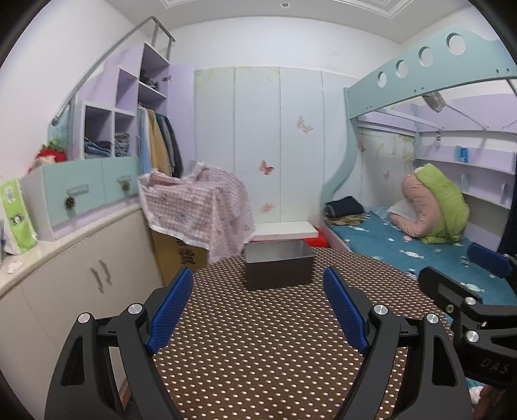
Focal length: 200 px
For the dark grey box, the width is 0.138 m.
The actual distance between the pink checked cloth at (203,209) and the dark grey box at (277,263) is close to 0.707 m.
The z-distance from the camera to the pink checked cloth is 1.002 m.
